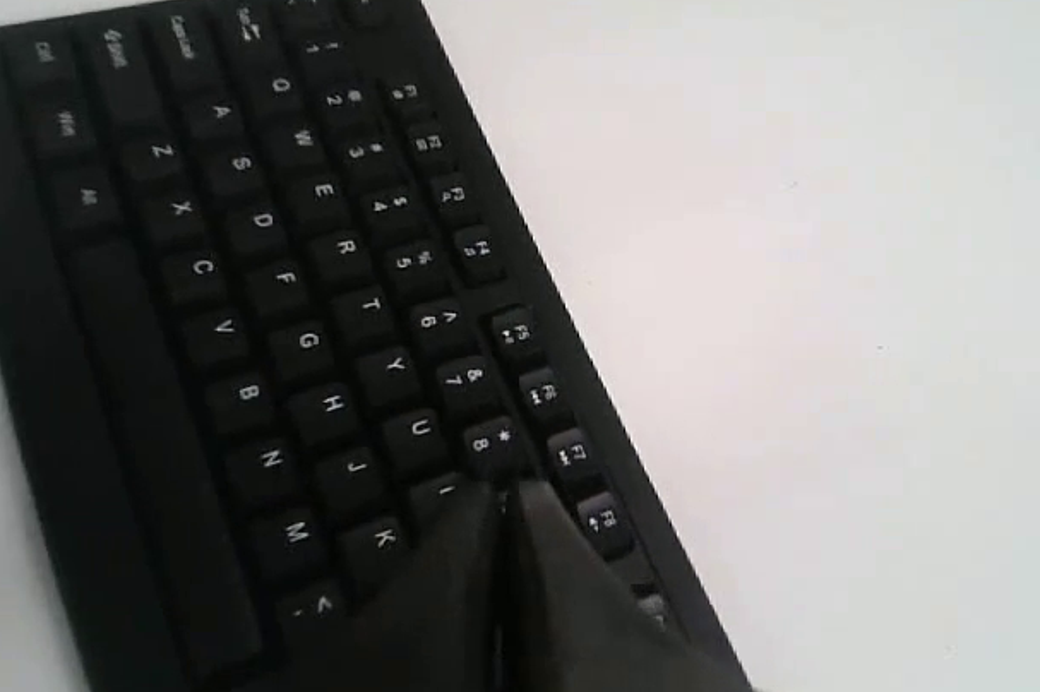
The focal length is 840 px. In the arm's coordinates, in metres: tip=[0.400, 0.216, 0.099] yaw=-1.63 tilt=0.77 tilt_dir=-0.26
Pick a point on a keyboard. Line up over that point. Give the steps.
Keyboard: at (280, 317)
Where the gripper would land: (402, 639)
Gap right in the picture ≈ -0.040 m
Gap up in the picture ≈ 0.078 m
Picture right, in the arm's axes = (cos(yaw), sin(yaw)) = (cos(-1.63), sin(-1.63)) = (-0.059, -0.998)
Picture up, in the arm's axes = (-sin(yaw), cos(yaw)) = (0.998, -0.059)
Move = gap right × picture right + gap up × picture up = -0.040 × (-0.059, -0.998) + 0.078 × (0.998, -0.059) = (0.080, 0.035) m
Goal = tip + move = (0.400, 0.216) + (0.080, 0.035) = (0.480, 0.251) m
Distance to move = √(0.080² + 0.035²) = 0.087 m
Lined up before the move (within 0.02 m)? 0.087 ≥ 0.02, so no
